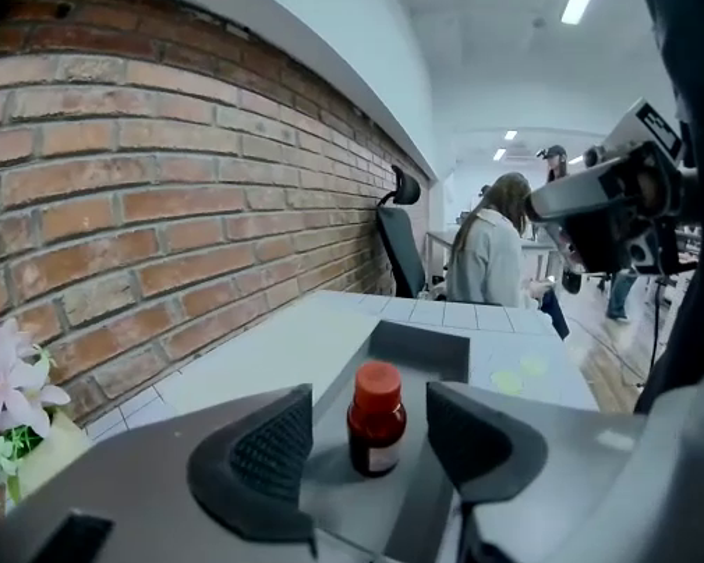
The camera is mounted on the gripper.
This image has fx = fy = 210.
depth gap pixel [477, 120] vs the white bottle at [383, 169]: white bottle not visible
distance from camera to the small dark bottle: 4.8 in
